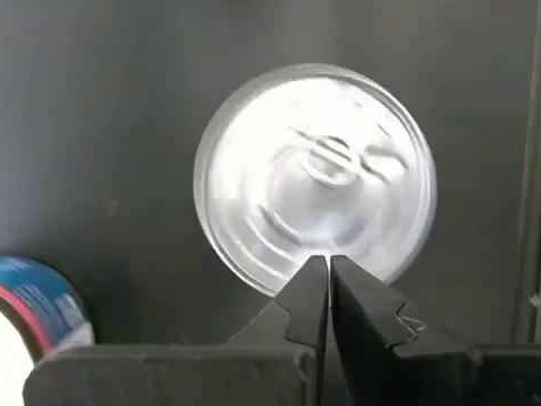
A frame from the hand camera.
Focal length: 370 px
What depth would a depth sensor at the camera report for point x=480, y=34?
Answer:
0.151 meters
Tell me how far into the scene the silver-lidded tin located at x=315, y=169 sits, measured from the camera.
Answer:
0.125 meters
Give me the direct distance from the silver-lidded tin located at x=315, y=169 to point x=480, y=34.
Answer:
0.100 meters
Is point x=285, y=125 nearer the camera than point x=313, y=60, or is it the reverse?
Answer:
point x=285, y=125
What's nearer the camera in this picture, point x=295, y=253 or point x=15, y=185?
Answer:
point x=295, y=253
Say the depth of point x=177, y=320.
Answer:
0.172 meters
